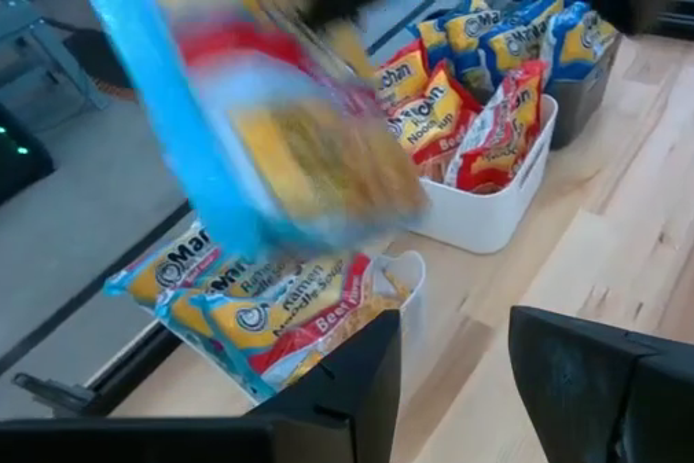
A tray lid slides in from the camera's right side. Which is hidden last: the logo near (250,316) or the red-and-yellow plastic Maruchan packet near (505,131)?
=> the logo
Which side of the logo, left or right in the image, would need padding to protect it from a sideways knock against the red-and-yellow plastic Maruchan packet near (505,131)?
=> right
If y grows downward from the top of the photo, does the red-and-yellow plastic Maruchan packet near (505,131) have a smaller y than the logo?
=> yes
